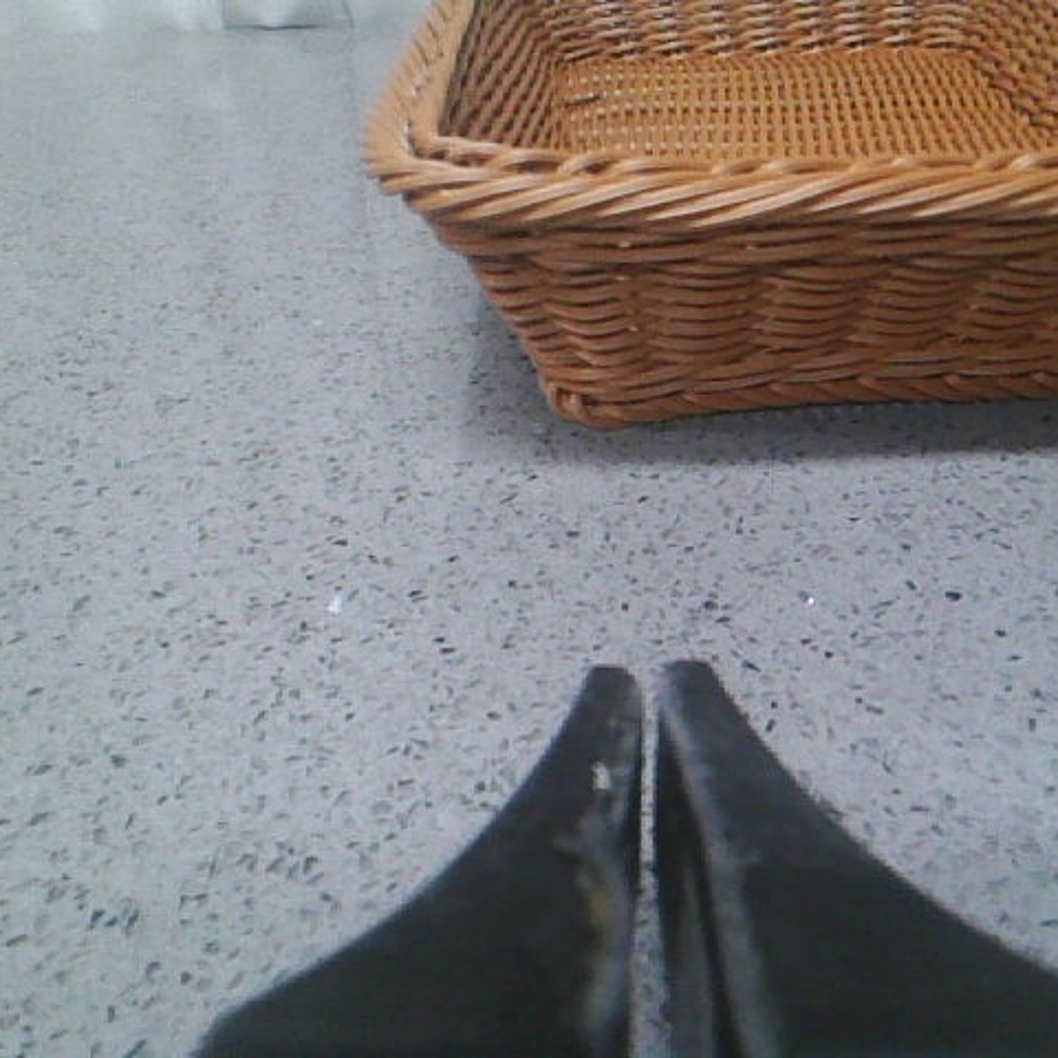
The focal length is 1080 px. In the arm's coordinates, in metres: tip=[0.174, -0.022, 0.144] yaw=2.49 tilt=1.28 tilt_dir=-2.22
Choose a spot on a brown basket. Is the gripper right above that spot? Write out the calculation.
Brown basket: at (741, 203)
Where the gripper would land: (629, 988)
Error right in the picture ≈ 0.017 m
Error up in the picture ≈ 0.103 m
Picture right, in the arm's axes = (cos(yaw), sin(yaw)) = (cos(2.49), sin(2.49)) = (-0.795, 0.606)
Picture up, in the arm's axes = (-sin(yaw), cos(yaw)) = (-0.606, -0.795)
Move = error right · picture right + error up · picture up = 0.017 · (-0.795, 0.606) + 0.103 · (-0.606, -0.795) = (-0.076, -0.072) m
Target = tip + move = (0.174, -0.022) + (-0.076, -0.072) = (0.098, -0.094) m
Length of the move = √((-0.076)² + (-0.072)²) = 0.105 m
Lined up (within 0.02 m)? 0.105 ≥ 0.02, so no
